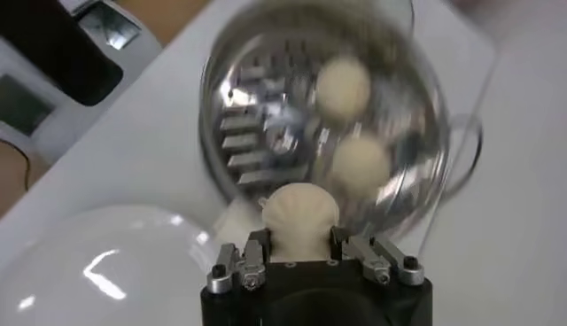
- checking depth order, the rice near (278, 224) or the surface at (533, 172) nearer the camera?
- I don't see any rice in this image.
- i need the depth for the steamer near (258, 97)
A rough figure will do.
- About 369 millimeters.
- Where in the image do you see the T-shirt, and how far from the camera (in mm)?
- I can't tell, because I don't see any T-shirt.
